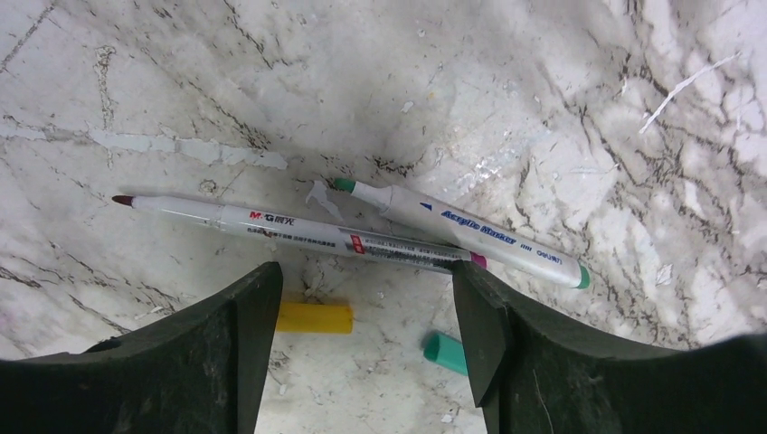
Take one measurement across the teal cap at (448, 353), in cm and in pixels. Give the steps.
Real size: about 1.3 cm
Opposite edges: (443, 366), (455, 339)
Apparent size = sqrt((455 - 443)^2 + (366 - 339)^2) = 30 px
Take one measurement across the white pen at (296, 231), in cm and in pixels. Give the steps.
Real size: about 12.3 cm
Opposite edges: (114, 196), (453, 262)
Apparent size = sqrt((453 - 114)^2 + (262 - 196)^2) = 345 px
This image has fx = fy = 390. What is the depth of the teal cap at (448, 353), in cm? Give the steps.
Depth = focal length * real size / apparent size = 390 * 1.3 / 30 = 16.9 cm
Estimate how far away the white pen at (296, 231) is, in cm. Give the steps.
Depth = focal length * real size / apparent size = 390 * 12.3 / 345 = 13.9 cm
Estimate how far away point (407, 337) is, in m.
0.173
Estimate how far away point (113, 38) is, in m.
0.117
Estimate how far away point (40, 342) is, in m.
0.152
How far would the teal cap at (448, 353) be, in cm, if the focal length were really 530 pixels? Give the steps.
Depth = focal length * real size / apparent size = 530 * 1.3 / 30 = 23.0 cm
